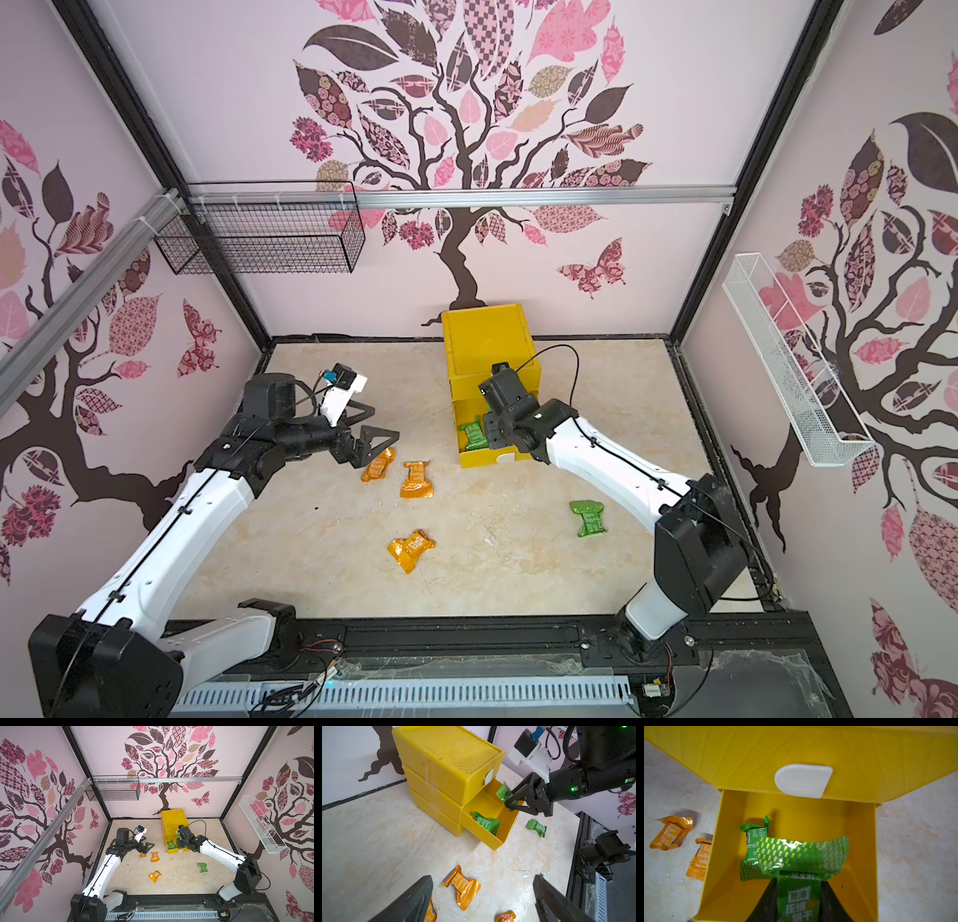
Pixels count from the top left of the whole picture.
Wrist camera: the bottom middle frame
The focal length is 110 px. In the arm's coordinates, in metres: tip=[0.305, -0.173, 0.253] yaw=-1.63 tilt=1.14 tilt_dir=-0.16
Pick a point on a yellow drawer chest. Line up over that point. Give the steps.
Yellow drawer chest: pixel (447, 756)
Where the gripper would land: (460, 900)
Gap right in the picture: about -0.067 m
Gap up in the picture: about 0.217 m
Picture right, in the arm's axes = (cos(yaw), sin(yaw)) = (cos(-1.63), sin(-1.63)) = (-0.059, -0.998)
Picture up, in the arm's axes = (-sin(yaw), cos(yaw)) = (0.998, -0.059)
Move = gap right * picture right + gap up * picture up = -0.067 * (-0.059, -0.998) + 0.217 * (0.998, -0.059) = (0.221, 0.054) m
Goal = tip + move = (0.305, -0.173) + (0.221, 0.054) = (0.526, -0.119) m
Distance to move = sqrt(0.221^2 + 0.054^2) = 0.228 m
Lined up to begin with (within 0.02 m)? 0.228 >= 0.02, so no
